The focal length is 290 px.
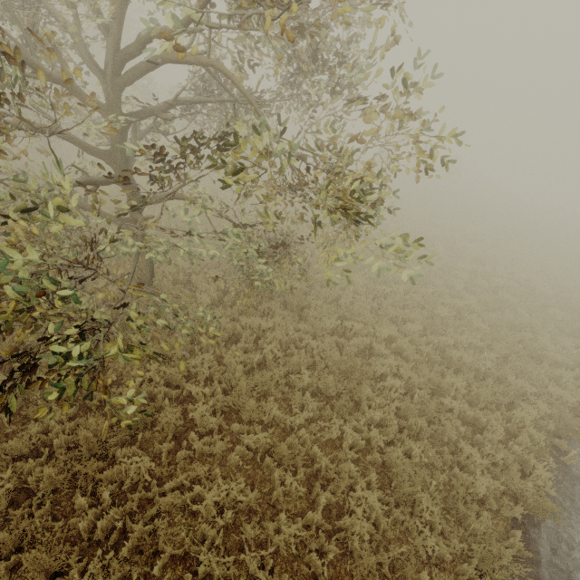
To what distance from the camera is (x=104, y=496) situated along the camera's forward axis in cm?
438

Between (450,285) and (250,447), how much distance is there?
35.0 feet

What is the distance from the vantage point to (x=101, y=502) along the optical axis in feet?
14.6

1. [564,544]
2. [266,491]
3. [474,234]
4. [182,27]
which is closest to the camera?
[182,27]

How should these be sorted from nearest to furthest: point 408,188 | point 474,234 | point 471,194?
point 474,234, point 408,188, point 471,194

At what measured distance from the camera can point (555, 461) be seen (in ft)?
22.3

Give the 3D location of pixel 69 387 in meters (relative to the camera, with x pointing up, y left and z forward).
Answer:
(-1.04, 2.36, 3.10)

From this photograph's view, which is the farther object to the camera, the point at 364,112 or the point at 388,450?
the point at 388,450

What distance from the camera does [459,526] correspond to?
528 centimetres

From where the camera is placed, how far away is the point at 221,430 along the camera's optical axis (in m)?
5.80

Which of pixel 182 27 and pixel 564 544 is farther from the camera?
pixel 564 544

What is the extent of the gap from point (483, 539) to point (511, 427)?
10.2ft

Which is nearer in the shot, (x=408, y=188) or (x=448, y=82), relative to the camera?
(x=408, y=188)

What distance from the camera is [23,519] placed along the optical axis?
165 inches

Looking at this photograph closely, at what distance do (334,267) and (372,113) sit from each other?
297 inches

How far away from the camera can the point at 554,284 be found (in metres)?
15.3

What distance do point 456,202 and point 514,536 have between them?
26888mm

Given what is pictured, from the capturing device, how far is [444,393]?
7.53 metres

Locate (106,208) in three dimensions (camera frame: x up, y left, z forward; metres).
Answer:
(3.27, 7.39, 11.68)

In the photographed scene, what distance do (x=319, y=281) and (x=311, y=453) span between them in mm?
6276

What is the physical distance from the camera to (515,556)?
5.09 meters
